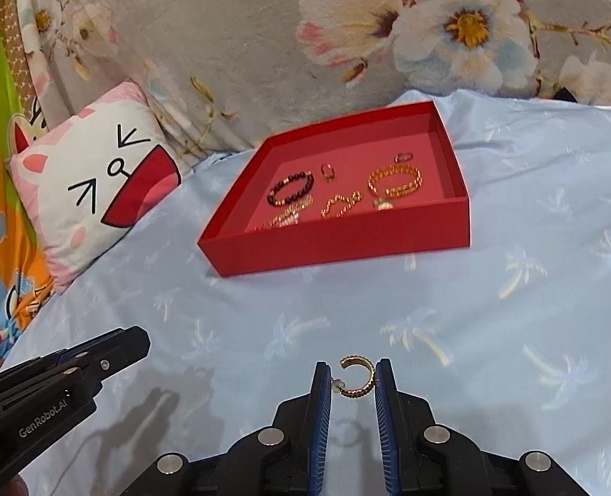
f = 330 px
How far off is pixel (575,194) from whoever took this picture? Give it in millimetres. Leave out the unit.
248
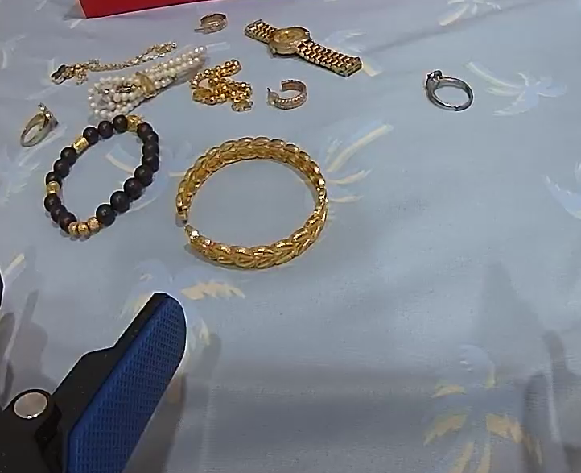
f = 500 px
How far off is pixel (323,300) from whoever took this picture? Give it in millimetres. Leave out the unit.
161
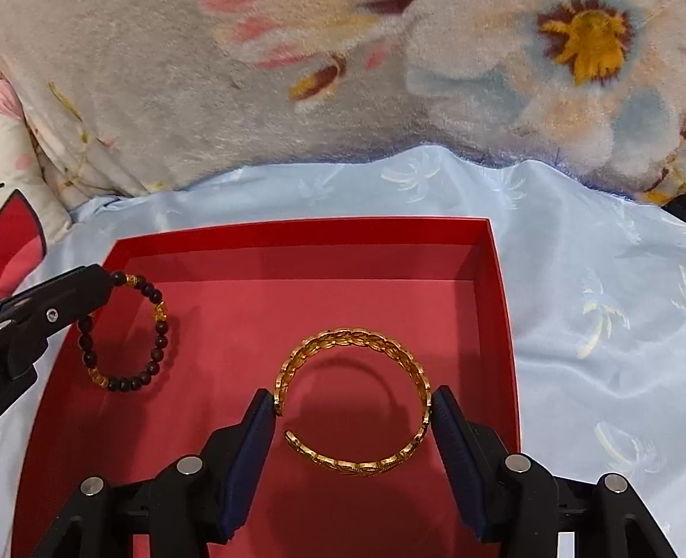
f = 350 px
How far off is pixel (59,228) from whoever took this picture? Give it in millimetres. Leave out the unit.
351
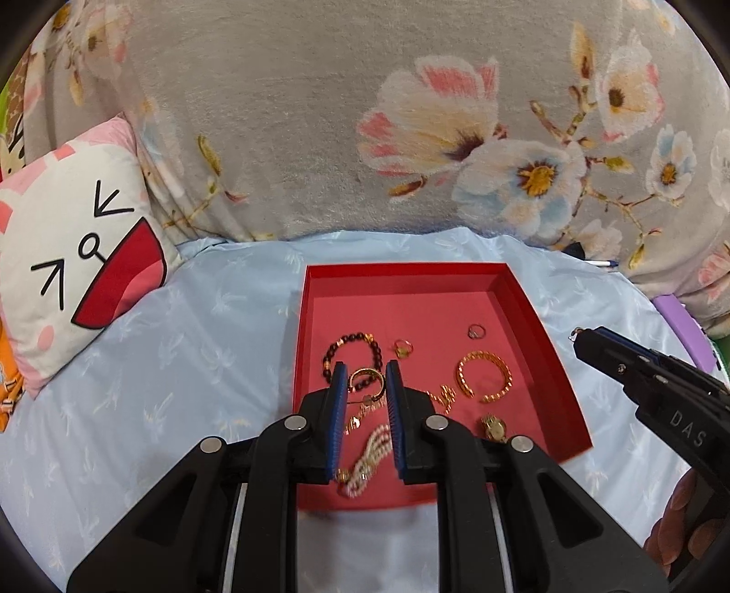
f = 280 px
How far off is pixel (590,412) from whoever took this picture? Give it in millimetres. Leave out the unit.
222
